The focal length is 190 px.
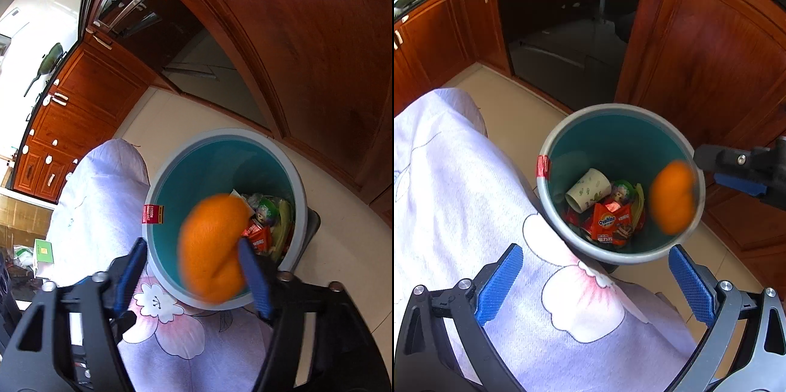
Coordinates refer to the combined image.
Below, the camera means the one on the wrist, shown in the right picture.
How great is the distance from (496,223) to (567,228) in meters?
0.08

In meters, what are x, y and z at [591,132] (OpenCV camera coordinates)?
(0.003, -0.107, 0.300)

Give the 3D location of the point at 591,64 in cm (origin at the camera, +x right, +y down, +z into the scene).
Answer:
(0.3, -36.9, 42.5)

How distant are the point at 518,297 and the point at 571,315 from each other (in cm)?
4.4

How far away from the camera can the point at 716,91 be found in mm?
257

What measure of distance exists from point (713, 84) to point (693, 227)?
28.2cm

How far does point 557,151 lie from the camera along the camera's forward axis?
263 mm

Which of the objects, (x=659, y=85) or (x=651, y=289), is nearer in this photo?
(x=659, y=85)

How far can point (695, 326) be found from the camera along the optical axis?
53.0 cm

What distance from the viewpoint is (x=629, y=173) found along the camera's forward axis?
41.4cm

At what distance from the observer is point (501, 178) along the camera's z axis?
169 mm

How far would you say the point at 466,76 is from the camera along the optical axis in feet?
2.81

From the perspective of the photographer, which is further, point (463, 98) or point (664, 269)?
point (664, 269)

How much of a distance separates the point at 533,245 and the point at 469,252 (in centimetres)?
5.9

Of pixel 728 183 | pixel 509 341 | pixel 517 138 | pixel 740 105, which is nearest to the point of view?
pixel 509 341

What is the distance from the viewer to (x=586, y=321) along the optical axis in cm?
12.0

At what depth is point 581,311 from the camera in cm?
12.3
